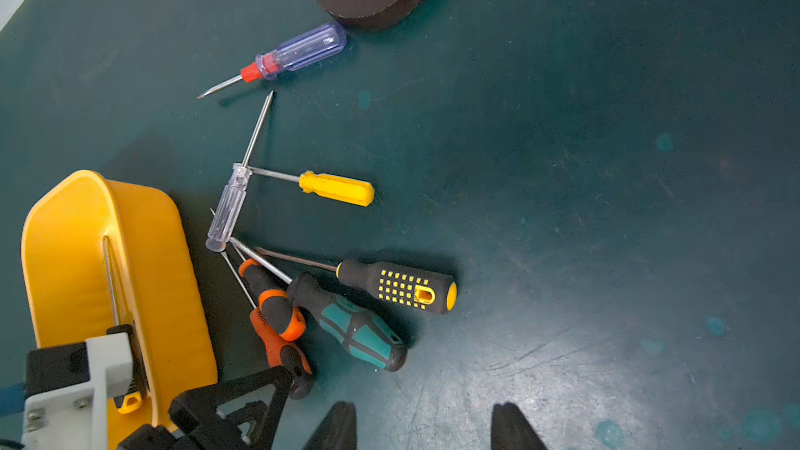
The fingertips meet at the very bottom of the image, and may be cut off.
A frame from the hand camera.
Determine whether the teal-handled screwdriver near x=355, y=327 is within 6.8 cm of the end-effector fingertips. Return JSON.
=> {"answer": false}
